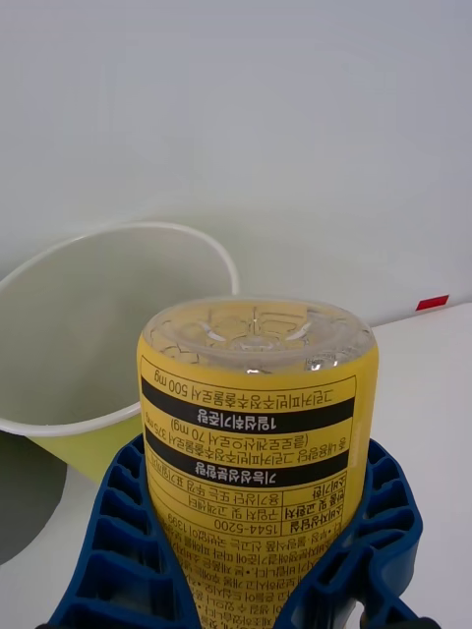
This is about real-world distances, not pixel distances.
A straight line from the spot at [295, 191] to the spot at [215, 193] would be 3.0 inches long.
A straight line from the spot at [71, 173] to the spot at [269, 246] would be 7.9 inches long.
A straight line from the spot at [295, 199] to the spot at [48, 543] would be 16.8 inches long.
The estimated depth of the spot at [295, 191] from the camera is 14.6 inches.
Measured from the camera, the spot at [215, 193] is 14.0 inches away.
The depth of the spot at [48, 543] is 15.4 inches.
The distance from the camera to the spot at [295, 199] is 14.8 inches.
